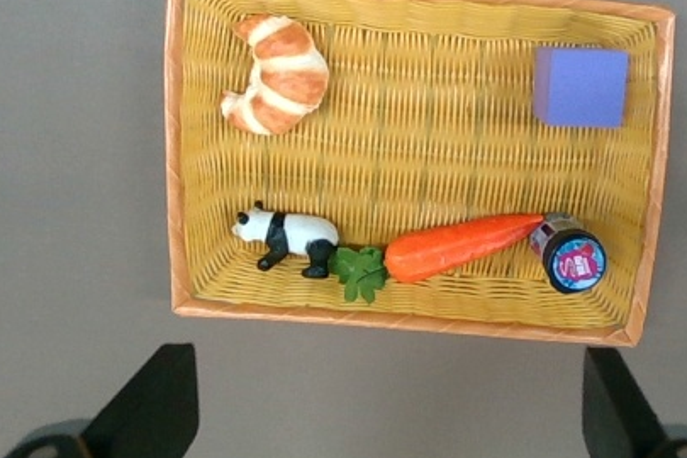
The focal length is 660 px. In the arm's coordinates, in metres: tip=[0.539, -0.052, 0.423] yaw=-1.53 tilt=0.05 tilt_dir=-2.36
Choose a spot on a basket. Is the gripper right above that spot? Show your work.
Basket: at (423, 138)
Where the gripper would land: (403, 148)
Gap right in the picture ≈ 0.018 m
Gap up in the picture ≈ 0.009 m
Picture right, in the arm's axes = (cos(yaw), sin(yaw)) = (cos(-1.53), sin(-1.53)) = (0.041, -0.999)
Picture up, in the arm's axes = (-sin(yaw), cos(yaw)) = (0.999, 0.041)
Move = gap right × picture right + gap up × picture up = 0.018 × (0.041, -0.999) + 0.009 × (0.999, 0.041) = (0.010, -0.018) m
Target = tip + move = (0.539, -0.052) + (0.010, -0.018) = (0.549, -0.070) m
Distance to move = √(0.010² + (-0.018)²) = 0.021 m
Lined up (within 0.02 m)? 0.021 ≥ 0.02, so no
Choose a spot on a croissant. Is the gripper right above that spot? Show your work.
Croissant: at (287, 80)
Where the gripper would land: (403, 148)
Gap right in the picture ≈ -0.089 m
Gap up in the picture ≈ 0.065 m
Picture right, in the arm's axes = (cos(yaw), sin(yaw)) = (cos(-1.53), sin(-1.53)) = (0.041, -0.999)
Picture up, in the arm's axes = (-sin(yaw), cos(yaw)) = (0.999, 0.041)
Move = gap right × picture right + gap up × picture up = -0.089 × (0.041, -0.999) + 0.065 × (0.999, 0.041) = (0.061, 0.092) m
Target = tip + move = (0.539, -0.052) + (0.061, 0.092) = (0.600, 0.040) m
Distance to move = √(0.061² + 0.092²) = 0.110 m
Lined up (within 0.02 m)? 0.110 ≥ 0.02, so no
